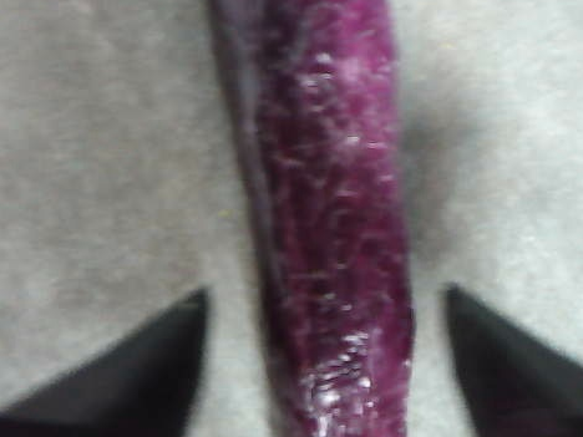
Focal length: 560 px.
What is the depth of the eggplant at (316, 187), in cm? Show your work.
Actual size ≈ 3.2 cm
Edges: (249, 197), (398, 175)
Size in the image = √((398 − 249)² + (197 − 175)²) = 151 px
Distance = focal length × actual size ÷ size in the image = 560 × 3.2 ÷ 151 = 11.9 cm
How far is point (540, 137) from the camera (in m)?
0.17
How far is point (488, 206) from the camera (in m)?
0.16
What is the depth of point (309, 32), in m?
0.12
